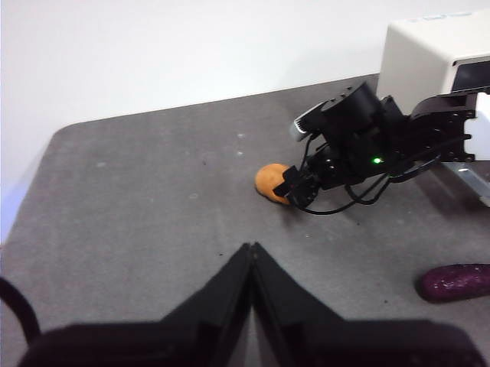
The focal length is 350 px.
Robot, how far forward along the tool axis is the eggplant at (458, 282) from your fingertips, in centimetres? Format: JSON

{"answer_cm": 24.0}

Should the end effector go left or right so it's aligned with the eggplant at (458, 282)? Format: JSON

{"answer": "right"}

